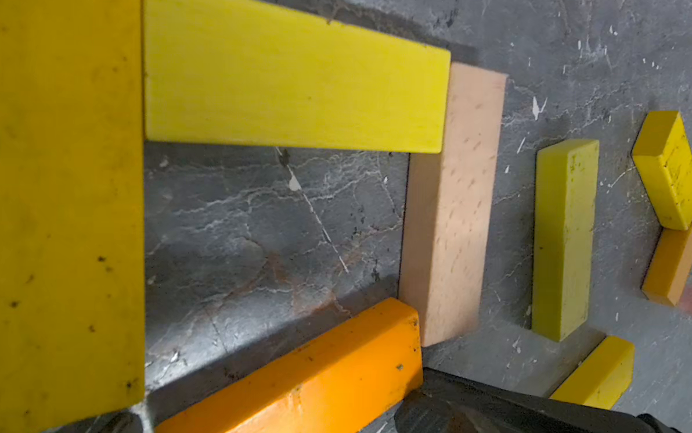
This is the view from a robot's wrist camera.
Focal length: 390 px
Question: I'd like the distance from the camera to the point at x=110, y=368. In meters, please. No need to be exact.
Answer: 0.07 m

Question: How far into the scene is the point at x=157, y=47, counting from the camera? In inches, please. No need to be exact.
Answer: 3 in

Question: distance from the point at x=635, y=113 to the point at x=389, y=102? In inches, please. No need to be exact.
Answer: 8 in

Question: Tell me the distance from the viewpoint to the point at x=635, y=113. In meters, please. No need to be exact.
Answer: 0.25 m

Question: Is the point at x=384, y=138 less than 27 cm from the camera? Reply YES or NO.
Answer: YES

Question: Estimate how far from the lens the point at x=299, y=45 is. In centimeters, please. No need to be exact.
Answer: 9 cm

